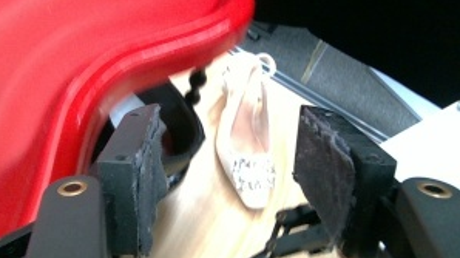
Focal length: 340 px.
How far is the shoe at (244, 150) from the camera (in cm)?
50.4
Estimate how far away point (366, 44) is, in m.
1.319
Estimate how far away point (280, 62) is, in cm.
153.1
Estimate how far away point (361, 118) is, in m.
1.463
